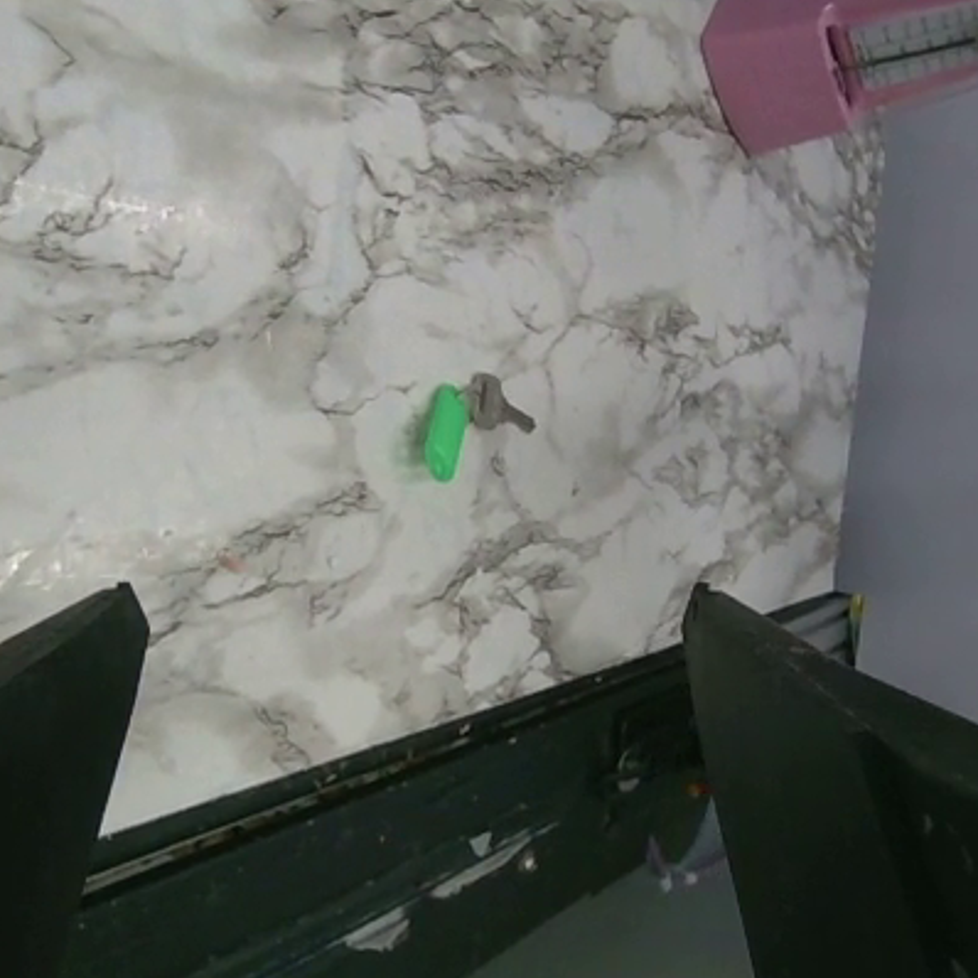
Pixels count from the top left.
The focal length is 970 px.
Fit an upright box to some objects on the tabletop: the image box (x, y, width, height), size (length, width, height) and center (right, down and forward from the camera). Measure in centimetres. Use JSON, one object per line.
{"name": "green capsule", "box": [423, 386, 46, 96], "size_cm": [3.8, 2.1, 1.5], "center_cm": [-2.1, -2.5, 41.8]}

